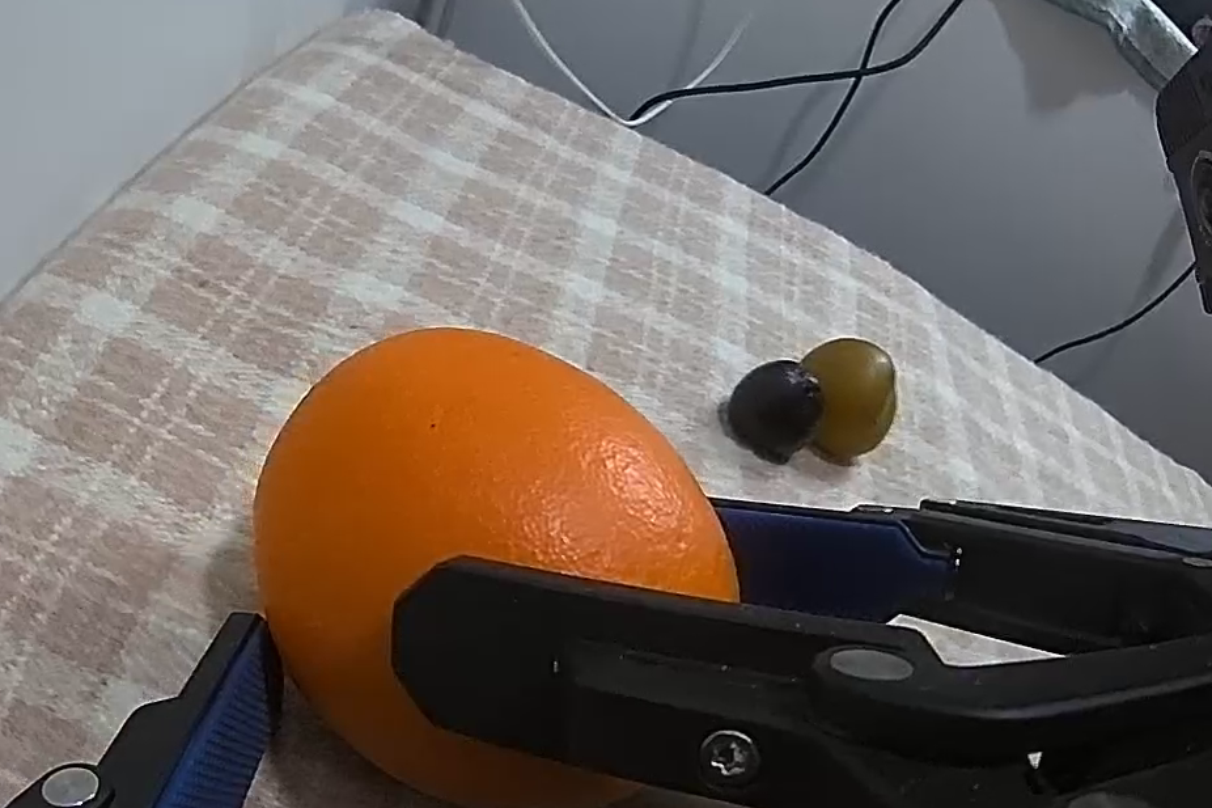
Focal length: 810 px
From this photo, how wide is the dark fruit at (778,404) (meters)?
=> 0.027 meters.
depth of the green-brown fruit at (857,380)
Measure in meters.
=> 0.217 meters.
